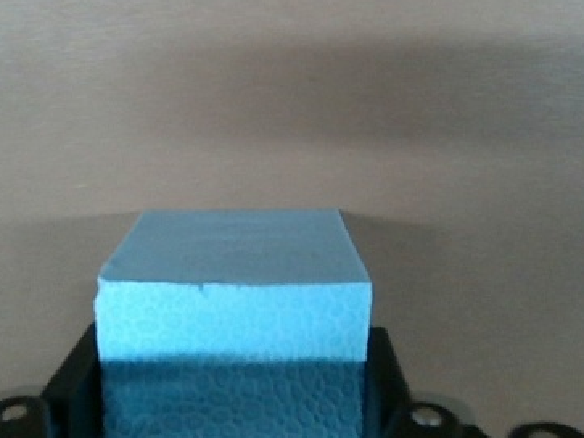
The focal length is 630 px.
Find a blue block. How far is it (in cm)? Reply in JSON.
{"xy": [234, 314], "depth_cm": 12.9}
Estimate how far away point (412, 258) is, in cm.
18.4
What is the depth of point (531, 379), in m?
0.190
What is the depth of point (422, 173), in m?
0.180
